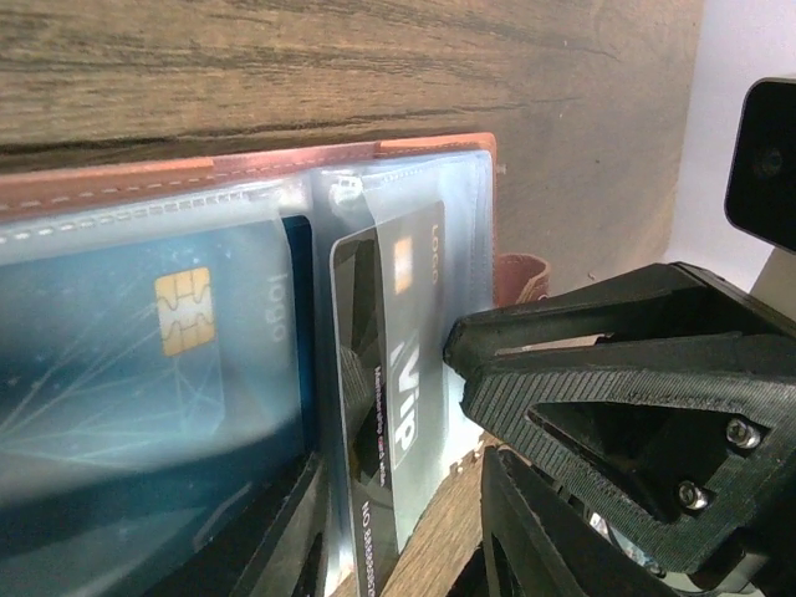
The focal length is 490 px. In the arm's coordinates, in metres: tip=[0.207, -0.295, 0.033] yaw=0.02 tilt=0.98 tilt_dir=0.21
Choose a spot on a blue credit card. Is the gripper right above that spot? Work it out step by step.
Blue credit card: pixel (156, 357)
Going straight down, the gripper lands at: (360, 461)
Offset right in the picture ~ -0.038 m
Offset up in the picture ~ 0.036 m
Picture right, in the arm's axes = (cos(yaw), sin(yaw)) = (cos(0.02), sin(0.02)) = (1.000, 0.020)
Picture up, in the arm's axes = (-sin(yaw), cos(yaw)) = (-0.020, 1.000)
Move = offset right * picture right + offset up * picture up = -0.038 * (1.000, 0.020) + 0.036 * (-0.020, 1.000) = (-0.039, 0.035) m
Goal = tip + move = (0.207, -0.295) + (-0.039, 0.035) = (0.168, -0.260) m
Distance to move = sqrt((-0.039)**2 + 0.035**2) = 0.052 m
Lined up (within 0.02 m)? 0.052 >= 0.02, so no
